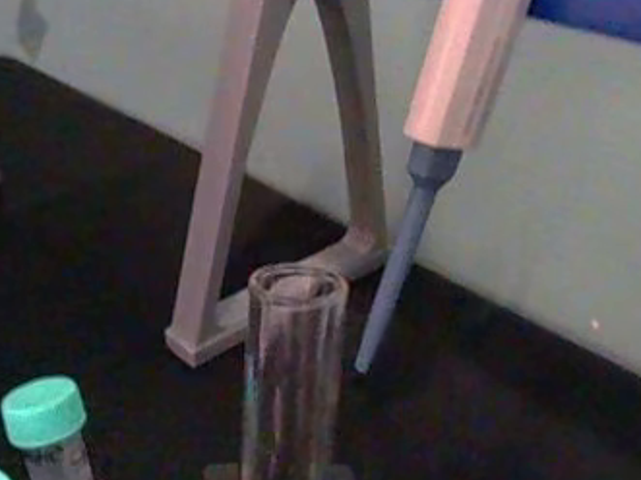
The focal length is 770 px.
### I need the depth offset of the spot at <438, 430> relative to the spot at <256, 415>, please.
9.5 inches

### I need the depth offset of the spot at <91, 202> relative to the spot at <576, 461>, please.
7.3 inches

### I need the depth offset of the spot at <235, 320> relative to the spot at <516, 479>, please.
2.7 inches

### Depth to the spot at <229, 202>, please.
14.5 inches

### Between the spot at <516, 479> and the spot at <256, 415>, what's the distance?
9.9 inches

### How far off is the spot at <91, 202> from the spot at <235, 320>?
7.5 inches

